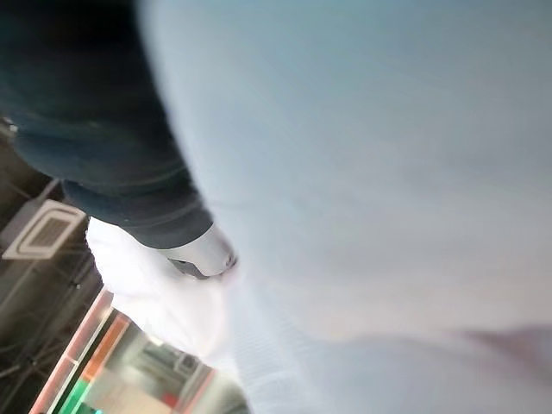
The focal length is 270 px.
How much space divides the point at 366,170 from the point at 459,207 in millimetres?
30

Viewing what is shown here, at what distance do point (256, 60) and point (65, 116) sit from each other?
63 millimetres

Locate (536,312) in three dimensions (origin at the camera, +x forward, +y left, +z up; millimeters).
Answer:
(86, -87, -30)

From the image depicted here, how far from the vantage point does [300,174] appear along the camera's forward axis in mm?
96

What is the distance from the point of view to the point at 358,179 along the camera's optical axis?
89 millimetres

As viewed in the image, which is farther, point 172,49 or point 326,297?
point 326,297

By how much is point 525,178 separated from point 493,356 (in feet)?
0.211

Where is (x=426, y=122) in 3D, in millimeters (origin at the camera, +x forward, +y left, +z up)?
(75, -45, 27)

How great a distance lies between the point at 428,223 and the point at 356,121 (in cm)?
4.0

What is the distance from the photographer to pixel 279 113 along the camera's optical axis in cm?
10.3

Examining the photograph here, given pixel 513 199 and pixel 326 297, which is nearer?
pixel 513 199

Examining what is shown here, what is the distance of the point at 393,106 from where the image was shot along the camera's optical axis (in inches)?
2.99

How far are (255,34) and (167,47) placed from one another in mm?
27

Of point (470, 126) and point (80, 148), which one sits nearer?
point (470, 126)

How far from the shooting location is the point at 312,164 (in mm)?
93

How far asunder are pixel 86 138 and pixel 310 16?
0.082 metres

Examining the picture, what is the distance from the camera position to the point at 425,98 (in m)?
0.072

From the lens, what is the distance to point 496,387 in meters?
0.093

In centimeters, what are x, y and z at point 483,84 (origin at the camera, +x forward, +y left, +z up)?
(6.6, -5.3, 3.3)

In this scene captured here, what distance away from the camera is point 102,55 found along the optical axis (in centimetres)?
7.5

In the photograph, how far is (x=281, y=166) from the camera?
106 mm
